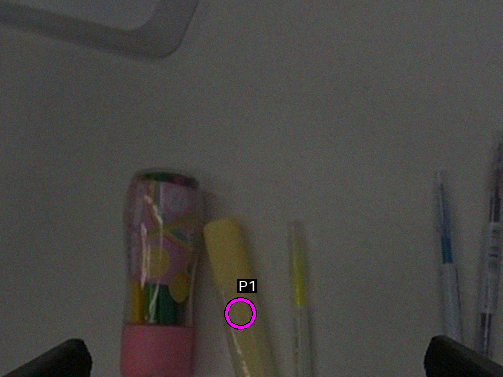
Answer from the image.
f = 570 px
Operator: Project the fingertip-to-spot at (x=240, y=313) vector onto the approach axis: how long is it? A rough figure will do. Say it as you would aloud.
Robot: One hundred fifteen millimetres.
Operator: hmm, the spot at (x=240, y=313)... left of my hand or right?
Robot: Left.
